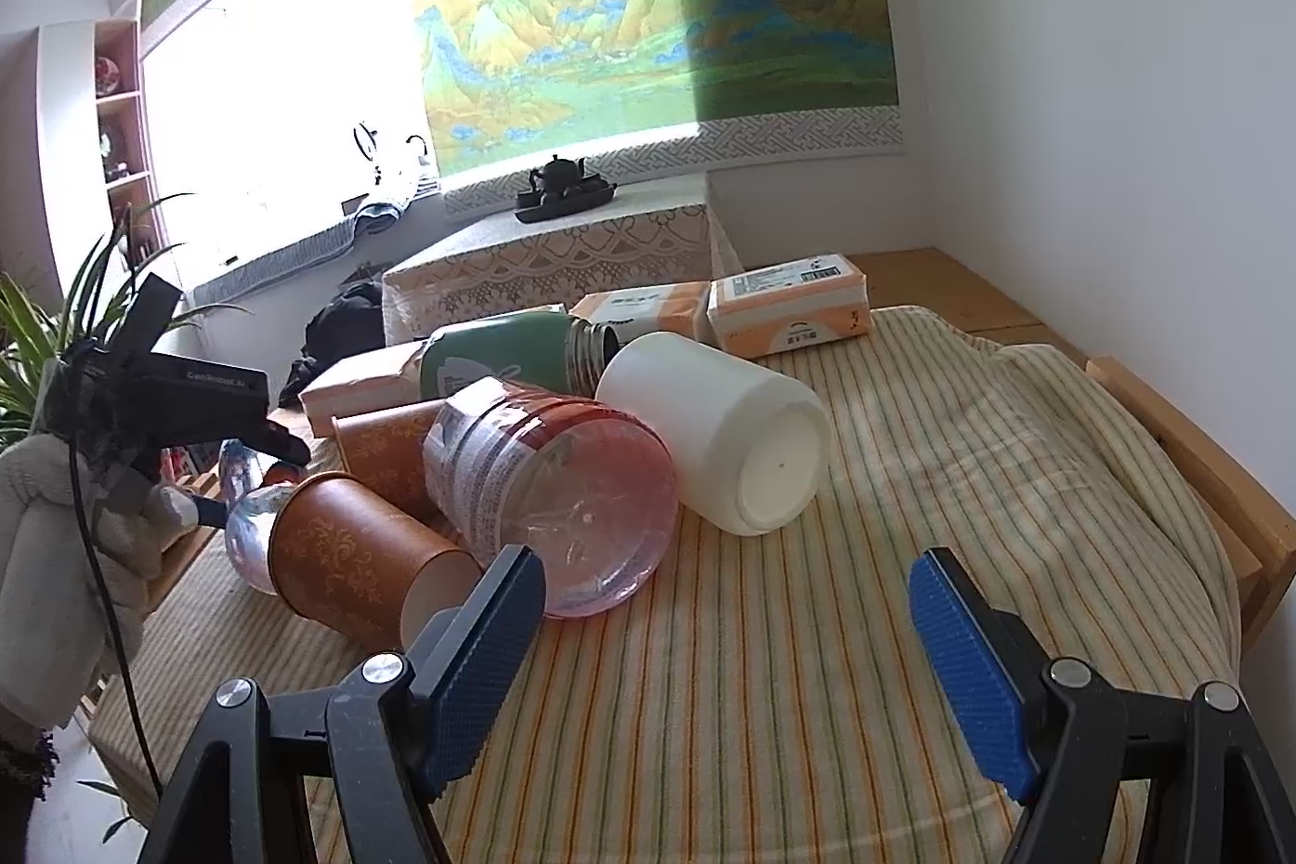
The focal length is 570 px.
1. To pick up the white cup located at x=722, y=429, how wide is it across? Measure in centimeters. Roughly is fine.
I'd estimate 6 centimeters.
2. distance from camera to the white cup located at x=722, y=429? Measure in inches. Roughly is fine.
9 inches, roughly.
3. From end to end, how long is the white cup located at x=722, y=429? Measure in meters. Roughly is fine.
Around 0.12 meters long.
